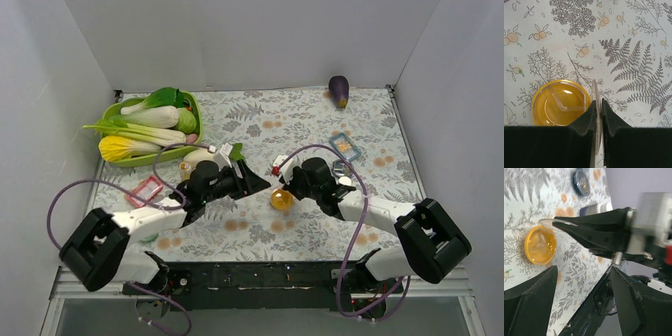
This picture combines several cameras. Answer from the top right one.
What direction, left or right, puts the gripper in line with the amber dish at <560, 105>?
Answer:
left
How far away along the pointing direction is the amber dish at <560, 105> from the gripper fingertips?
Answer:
15 millimetres
